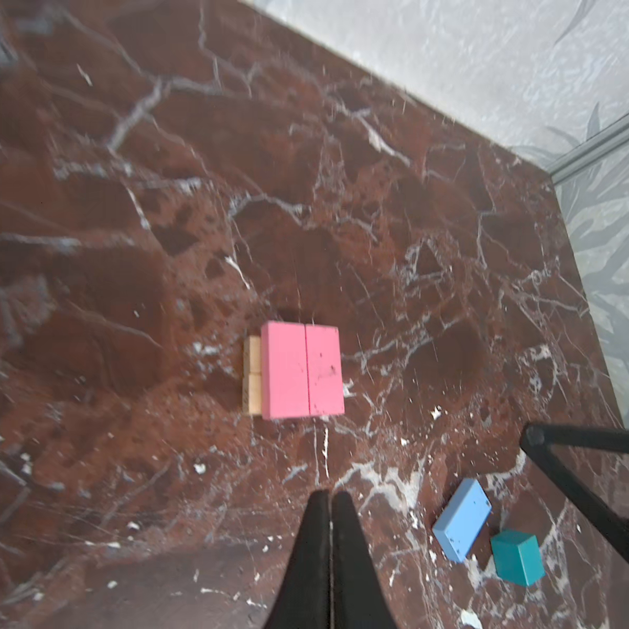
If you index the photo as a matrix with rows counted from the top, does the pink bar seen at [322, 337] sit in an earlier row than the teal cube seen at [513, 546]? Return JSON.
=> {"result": "yes"}
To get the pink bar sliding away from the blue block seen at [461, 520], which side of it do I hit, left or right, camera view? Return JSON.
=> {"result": "right"}
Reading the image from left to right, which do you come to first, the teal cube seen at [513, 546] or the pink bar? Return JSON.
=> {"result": "the pink bar"}
